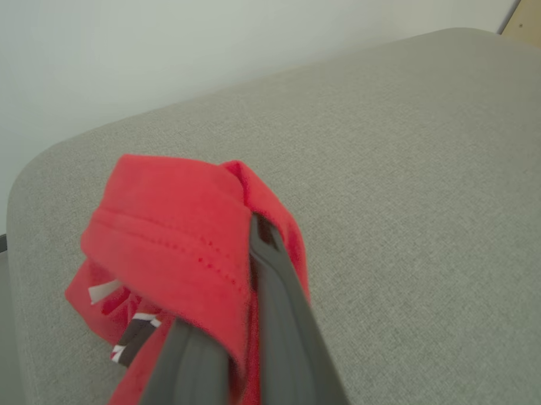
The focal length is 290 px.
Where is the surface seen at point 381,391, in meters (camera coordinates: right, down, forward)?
(0.069, 0.118, 0.182)

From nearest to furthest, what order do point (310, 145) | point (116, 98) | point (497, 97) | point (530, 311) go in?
point (530, 311)
point (310, 145)
point (497, 97)
point (116, 98)

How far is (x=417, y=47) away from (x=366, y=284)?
0.409 m

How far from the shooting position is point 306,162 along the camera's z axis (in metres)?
0.300

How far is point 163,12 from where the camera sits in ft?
1.616

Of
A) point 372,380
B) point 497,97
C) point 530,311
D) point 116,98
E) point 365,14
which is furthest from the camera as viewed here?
point 365,14

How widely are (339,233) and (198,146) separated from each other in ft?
0.565

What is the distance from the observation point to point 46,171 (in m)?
0.273

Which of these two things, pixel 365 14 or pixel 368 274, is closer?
pixel 368 274

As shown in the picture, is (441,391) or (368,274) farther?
(368,274)

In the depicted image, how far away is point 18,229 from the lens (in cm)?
22.6

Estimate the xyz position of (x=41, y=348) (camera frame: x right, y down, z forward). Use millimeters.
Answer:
(-152, 97, 168)

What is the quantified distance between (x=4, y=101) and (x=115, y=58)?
0.646ft

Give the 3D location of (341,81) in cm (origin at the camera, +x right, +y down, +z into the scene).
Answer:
(9.0, -15.4, 40.1)

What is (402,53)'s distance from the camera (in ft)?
1.495

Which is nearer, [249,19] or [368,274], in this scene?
[368,274]

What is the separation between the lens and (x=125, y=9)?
0.457 m

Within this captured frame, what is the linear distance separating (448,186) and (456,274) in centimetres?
9.0

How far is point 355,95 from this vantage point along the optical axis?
379 millimetres

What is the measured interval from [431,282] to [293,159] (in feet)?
0.522

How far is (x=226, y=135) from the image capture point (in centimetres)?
32.8

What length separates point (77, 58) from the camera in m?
0.461

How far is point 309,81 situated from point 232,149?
0.164 meters
